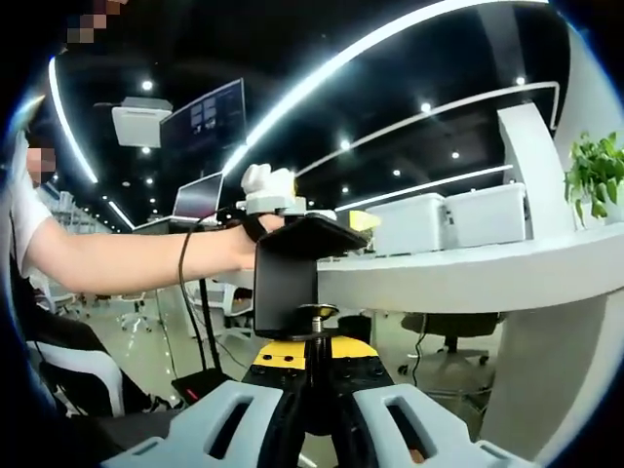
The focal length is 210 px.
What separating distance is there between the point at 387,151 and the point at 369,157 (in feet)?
1.436

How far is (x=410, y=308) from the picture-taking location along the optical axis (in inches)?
3.69

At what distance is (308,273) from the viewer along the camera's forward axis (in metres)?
0.134

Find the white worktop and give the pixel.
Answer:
(547, 268)

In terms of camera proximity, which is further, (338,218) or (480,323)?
(480,323)

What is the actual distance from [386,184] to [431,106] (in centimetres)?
288.3

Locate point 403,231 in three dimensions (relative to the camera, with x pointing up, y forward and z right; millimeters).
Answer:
(18, 997, 412)

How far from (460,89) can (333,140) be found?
8.219 feet

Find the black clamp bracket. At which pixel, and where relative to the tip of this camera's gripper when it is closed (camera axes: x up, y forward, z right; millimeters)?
[292,278], offset (28, -2, -30)

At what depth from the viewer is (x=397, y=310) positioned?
99mm

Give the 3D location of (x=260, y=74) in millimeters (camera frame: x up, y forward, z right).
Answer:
(2112, 2014, -808)

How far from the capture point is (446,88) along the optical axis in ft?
6.507

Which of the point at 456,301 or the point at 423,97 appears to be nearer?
the point at 456,301

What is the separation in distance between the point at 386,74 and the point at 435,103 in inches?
38.02

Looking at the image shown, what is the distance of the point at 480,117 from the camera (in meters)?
2.329

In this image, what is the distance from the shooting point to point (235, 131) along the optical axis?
79.0 centimetres

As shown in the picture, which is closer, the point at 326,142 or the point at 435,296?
the point at 435,296

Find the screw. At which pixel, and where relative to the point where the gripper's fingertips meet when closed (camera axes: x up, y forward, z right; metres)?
[317,325], offset (0.007, -0.024, -0.014)

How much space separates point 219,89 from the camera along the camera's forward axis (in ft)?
2.344

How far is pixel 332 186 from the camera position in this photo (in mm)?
5331
